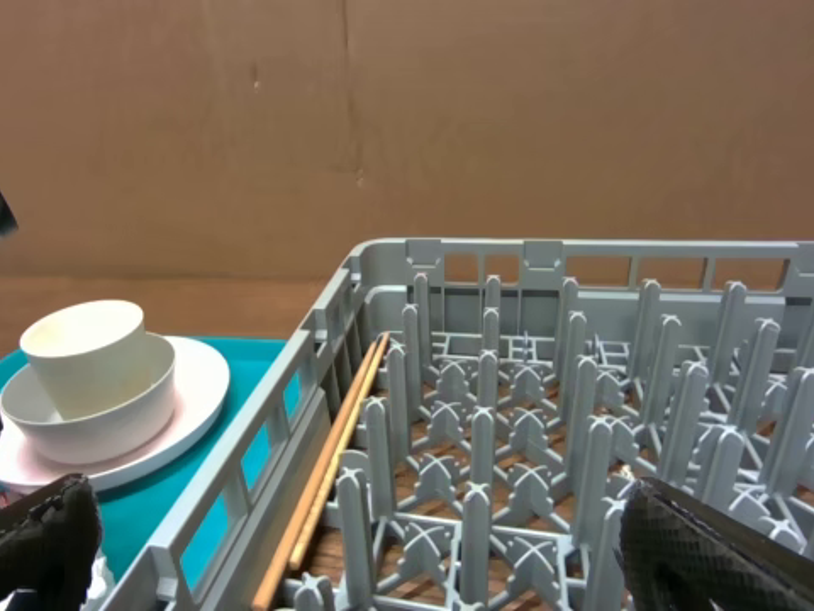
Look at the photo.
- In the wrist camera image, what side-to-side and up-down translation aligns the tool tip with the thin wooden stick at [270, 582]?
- Left by 4.2 cm / down by 15.6 cm.
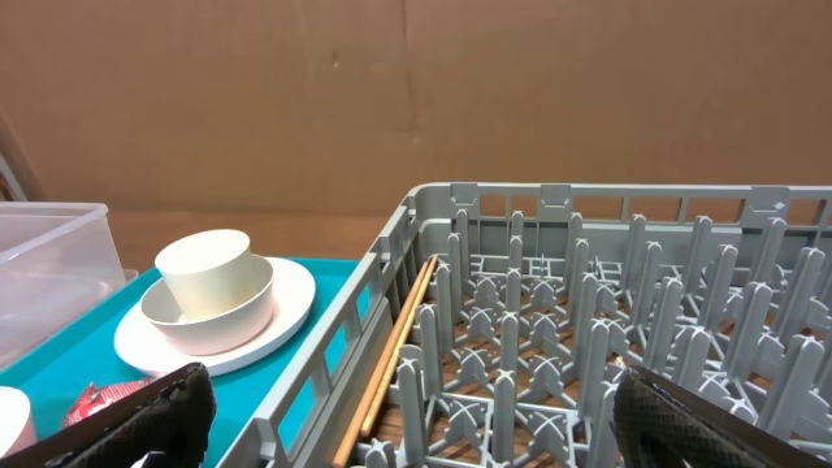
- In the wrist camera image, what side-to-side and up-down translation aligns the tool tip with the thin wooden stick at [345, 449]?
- Left by 4.2 cm / down by 15.5 cm.
